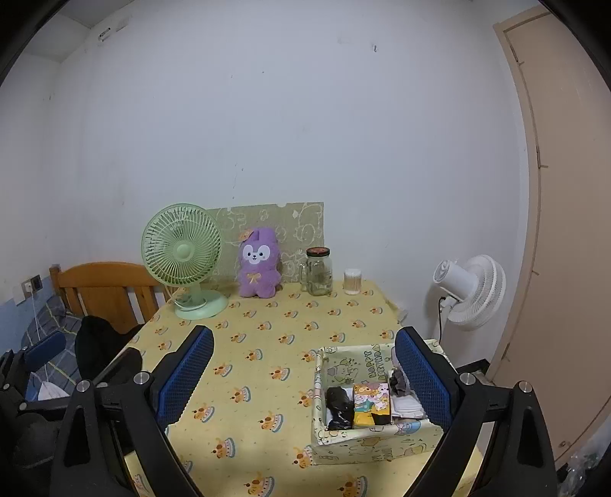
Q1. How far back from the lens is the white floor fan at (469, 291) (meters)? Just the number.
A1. 0.674

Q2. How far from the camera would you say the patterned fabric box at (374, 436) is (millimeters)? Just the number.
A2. 191

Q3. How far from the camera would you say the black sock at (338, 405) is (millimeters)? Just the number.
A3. 284

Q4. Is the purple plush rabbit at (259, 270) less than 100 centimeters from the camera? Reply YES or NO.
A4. YES.

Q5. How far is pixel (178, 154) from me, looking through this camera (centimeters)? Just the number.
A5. 69.4

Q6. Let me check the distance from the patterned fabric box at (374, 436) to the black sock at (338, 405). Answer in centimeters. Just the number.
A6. 9.8

